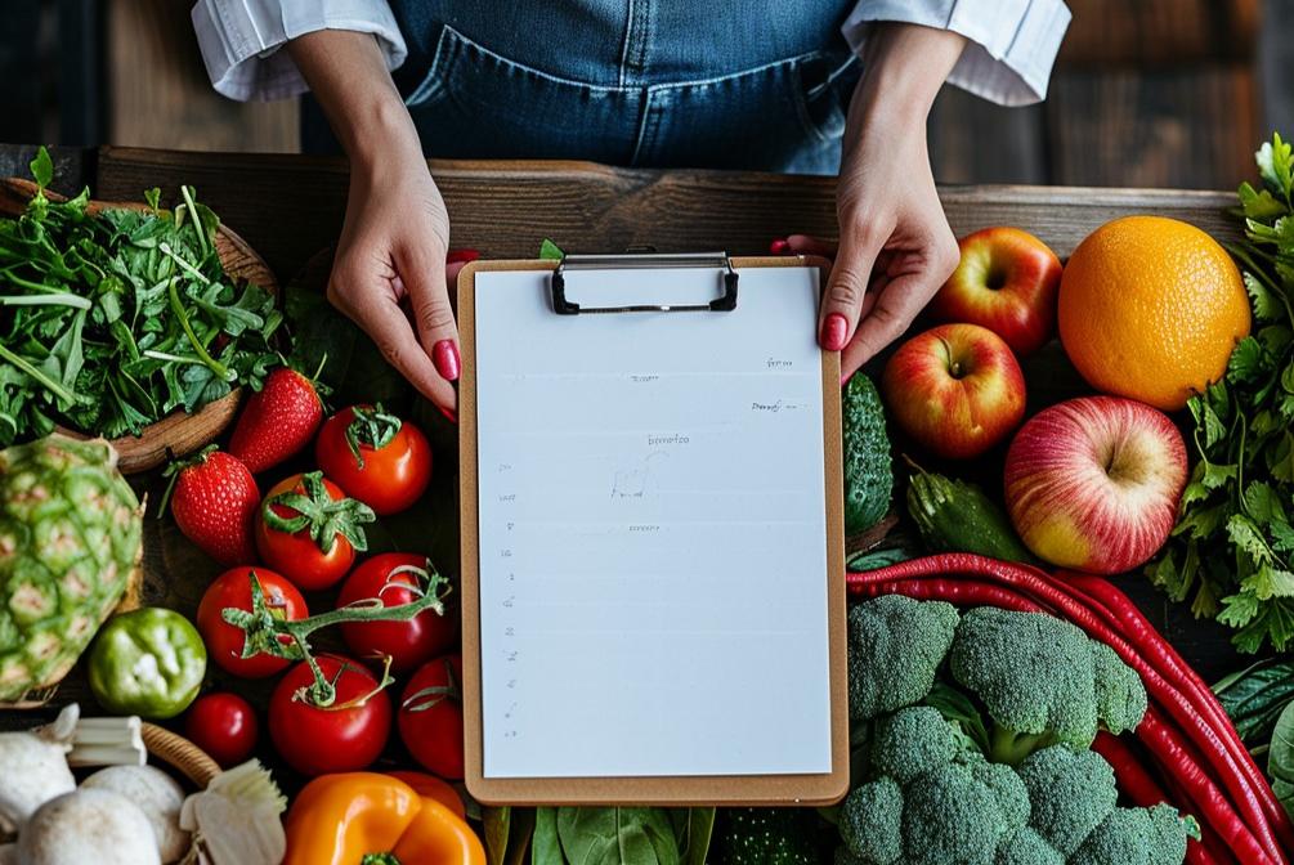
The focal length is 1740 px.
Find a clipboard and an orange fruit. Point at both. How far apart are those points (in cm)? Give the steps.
Clipboard: at (470, 564), depth ≈ 97.1 cm
Orange fruit: at (1151, 309), depth ≈ 99.4 cm
Offset across the image ≈ 41.2 cm
Depth offset = 99.4 − 97.1 = 2.3 cm
Total distance = √(offset across the image² + depth offset²) = √(41.2² + 2.3²) = 41.3 cm
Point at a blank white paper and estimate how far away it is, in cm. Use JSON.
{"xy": [654, 528], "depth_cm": 97.1}
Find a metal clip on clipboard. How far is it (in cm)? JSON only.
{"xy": [652, 264], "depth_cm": 96.5}
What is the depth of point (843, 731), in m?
0.964
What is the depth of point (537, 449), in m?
0.971
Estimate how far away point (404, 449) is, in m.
0.997
